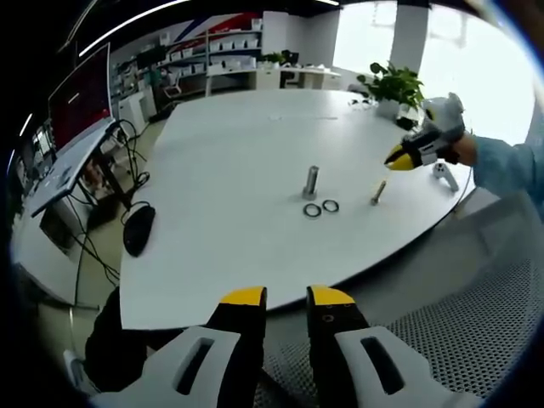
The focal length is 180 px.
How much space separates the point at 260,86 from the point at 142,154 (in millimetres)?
2191

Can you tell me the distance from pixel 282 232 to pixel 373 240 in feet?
0.56

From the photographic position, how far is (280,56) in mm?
2547

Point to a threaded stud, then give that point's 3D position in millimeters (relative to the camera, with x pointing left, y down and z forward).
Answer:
(310, 183), at (-53, -44, 339)

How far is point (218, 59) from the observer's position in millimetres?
3643

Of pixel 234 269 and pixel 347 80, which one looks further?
pixel 347 80

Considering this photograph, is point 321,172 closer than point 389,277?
No

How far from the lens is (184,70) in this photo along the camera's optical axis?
3.49 metres

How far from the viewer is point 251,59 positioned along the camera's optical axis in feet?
8.09

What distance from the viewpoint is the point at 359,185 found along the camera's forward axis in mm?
398

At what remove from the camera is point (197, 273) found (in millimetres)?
247

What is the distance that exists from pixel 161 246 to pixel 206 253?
9.7cm

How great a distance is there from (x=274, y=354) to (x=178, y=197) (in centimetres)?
35.2

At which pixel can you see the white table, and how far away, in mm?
[229,170], 414 mm

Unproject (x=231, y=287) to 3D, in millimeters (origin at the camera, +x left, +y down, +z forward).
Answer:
(75, 120, 238)

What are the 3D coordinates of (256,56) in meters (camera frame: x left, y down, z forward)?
(0.546, -3.087, 2.727)

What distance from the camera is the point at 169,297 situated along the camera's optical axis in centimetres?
21.3

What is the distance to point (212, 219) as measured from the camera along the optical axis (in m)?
0.32

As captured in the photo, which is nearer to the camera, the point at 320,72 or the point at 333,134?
the point at 333,134
